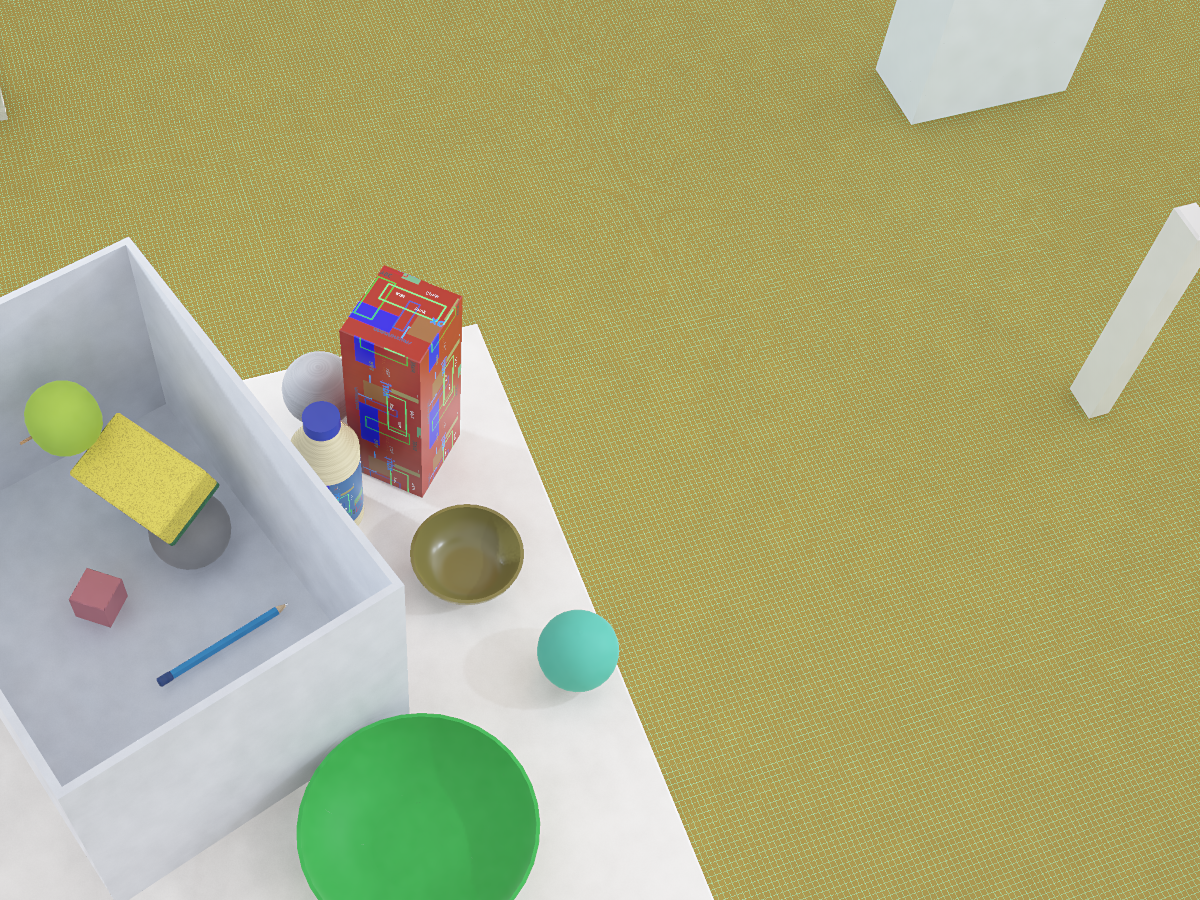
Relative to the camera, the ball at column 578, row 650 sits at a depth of 4.1ft.
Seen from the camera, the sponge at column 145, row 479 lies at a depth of 4.1ft.
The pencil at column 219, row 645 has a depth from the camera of 4.2ft.
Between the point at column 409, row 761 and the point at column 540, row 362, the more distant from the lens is the point at column 540, row 362.
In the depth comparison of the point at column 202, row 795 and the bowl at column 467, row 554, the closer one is the point at column 202, row 795.
